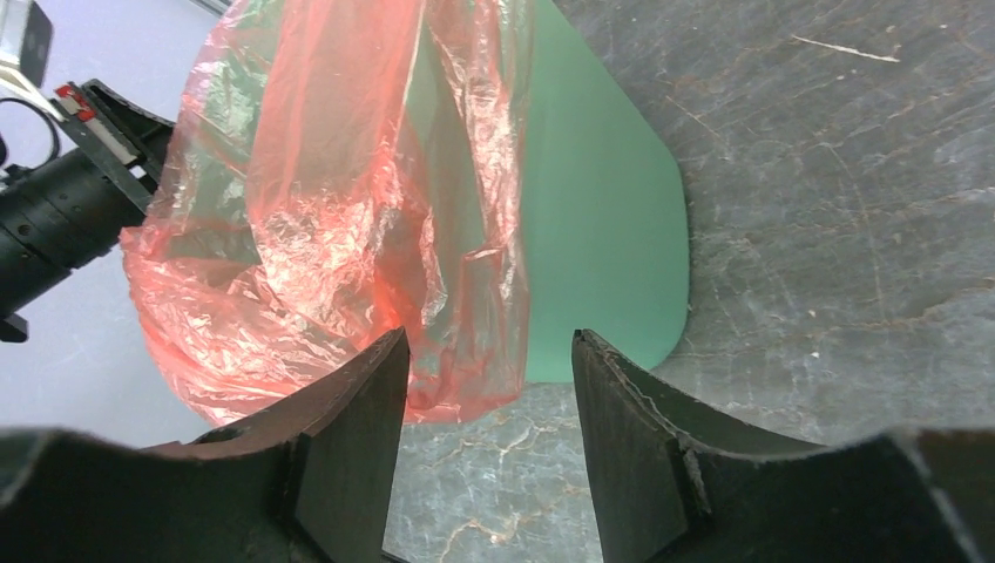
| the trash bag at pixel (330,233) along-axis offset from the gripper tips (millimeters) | 21 |
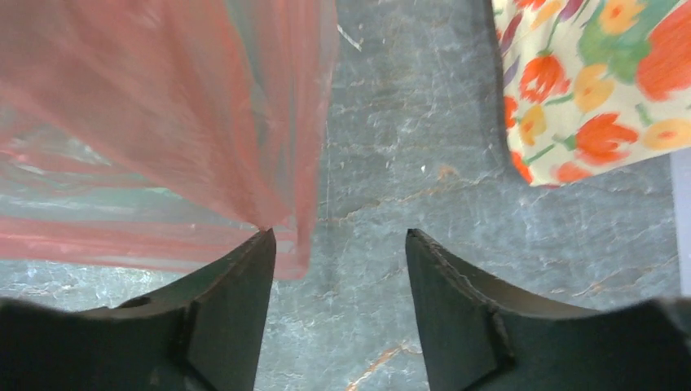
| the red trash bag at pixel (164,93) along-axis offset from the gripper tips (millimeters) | 152 |
